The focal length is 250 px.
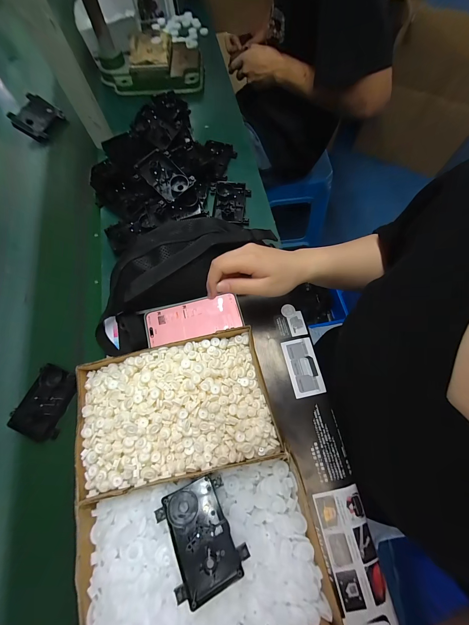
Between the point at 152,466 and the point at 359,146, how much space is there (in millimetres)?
1471

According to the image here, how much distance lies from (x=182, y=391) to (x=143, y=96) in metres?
0.687

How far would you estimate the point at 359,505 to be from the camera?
1.085 ft

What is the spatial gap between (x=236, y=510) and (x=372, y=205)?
1.682 meters

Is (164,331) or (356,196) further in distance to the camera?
(356,196)

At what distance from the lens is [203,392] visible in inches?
13.52

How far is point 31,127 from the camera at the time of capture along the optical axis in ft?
1.800

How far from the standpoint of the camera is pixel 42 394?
0.384 metres

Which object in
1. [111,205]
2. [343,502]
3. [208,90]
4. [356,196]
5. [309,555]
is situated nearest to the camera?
[309,555]

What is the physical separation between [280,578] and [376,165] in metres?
1.604

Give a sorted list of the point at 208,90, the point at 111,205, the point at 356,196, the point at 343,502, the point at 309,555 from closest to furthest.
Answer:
the point at 309,555
the point at 343,502
the point at 111,205
the point at 208,90
the point at 356,196

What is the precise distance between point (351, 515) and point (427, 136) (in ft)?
5.108

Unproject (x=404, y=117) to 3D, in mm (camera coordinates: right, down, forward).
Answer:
(743, -852, 1098)

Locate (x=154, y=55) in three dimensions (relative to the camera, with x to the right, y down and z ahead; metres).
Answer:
(-0.172, -0.553, 0.541)

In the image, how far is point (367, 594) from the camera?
29.6 centimetres

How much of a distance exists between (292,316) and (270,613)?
35.5cm

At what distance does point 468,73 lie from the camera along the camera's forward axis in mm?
1009

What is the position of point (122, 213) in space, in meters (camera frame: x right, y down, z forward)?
(-0.217, -0.193, 0.489)

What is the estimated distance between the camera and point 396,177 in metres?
1.352

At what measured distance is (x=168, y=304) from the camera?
1.439 ft

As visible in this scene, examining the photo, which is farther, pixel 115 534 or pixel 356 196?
pixel 356 196

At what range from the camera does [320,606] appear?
27.0 centimetres

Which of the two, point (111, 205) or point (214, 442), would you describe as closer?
point (214, 442)
